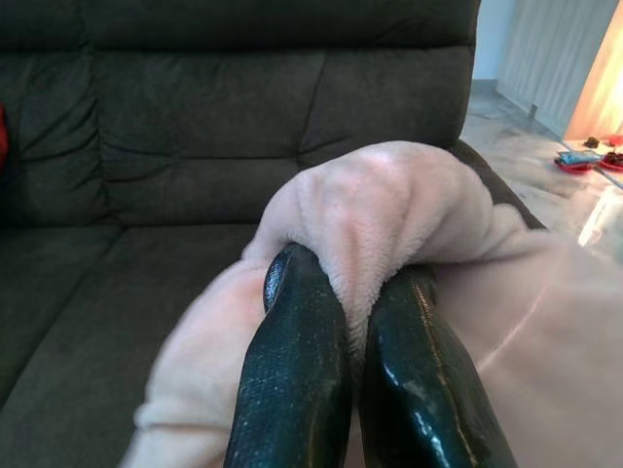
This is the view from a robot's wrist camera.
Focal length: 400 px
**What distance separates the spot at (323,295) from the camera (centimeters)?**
6.5 centimeters

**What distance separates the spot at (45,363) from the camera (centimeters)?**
50.9 centimeters

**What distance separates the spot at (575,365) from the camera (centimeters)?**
10.0 centimeters

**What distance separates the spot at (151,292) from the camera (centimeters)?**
59.8 centimeters

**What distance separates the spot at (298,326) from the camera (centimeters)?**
6.1 centimeters

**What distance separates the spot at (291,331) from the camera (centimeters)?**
6.0 centimeters

